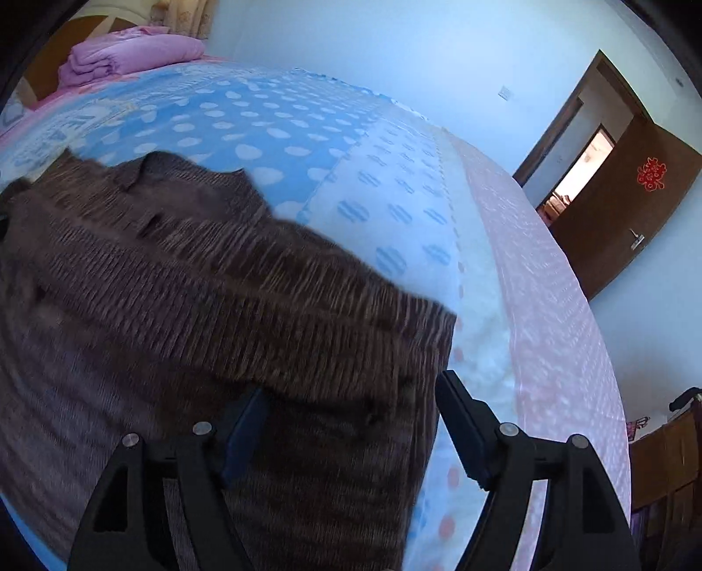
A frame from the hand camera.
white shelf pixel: not in frame
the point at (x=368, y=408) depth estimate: 12.5 centimetres
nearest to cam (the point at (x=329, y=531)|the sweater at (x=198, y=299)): the point at (x=329, y=531)
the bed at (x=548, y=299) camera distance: 32.2 centimetres
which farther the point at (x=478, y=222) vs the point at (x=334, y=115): the point at (x=334, y=115)
